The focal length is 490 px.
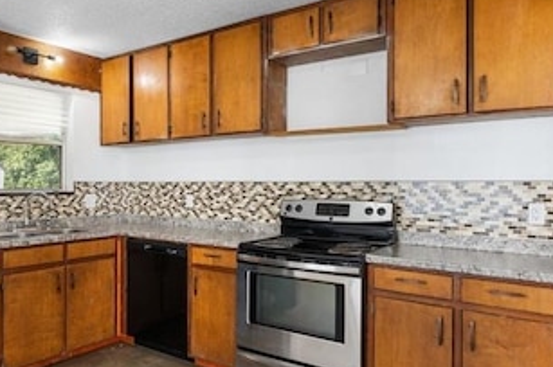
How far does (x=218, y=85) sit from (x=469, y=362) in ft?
7.97

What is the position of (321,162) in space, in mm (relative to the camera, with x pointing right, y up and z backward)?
(290, 152, -3694)

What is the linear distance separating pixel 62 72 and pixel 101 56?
47 centimetres

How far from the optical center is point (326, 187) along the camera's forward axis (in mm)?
3651

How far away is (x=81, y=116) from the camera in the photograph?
14.4ft

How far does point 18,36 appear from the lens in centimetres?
355

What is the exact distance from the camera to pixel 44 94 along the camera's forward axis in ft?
13.2

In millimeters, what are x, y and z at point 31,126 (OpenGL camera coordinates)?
(-2136, 499, -3895)

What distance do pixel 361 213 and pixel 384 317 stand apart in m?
0.78

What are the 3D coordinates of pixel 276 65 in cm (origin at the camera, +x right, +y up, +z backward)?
(-3, 88, -369)

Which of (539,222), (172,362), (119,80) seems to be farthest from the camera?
(119,80)

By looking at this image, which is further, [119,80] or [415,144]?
[119,80]

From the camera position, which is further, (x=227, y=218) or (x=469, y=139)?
(x=227, y=218)

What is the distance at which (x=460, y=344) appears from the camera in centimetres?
261

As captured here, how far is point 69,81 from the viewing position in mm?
4042

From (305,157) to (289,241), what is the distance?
2.35 feet

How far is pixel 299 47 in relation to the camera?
342cm

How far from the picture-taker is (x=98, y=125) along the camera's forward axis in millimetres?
4455

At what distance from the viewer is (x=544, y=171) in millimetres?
3018

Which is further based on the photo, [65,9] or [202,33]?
[202,33]

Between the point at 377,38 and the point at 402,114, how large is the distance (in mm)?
527

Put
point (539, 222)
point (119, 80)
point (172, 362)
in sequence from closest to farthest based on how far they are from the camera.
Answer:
point (539, 222) → point (172, 362) → point (119, 80)

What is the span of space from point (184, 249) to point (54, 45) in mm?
2102
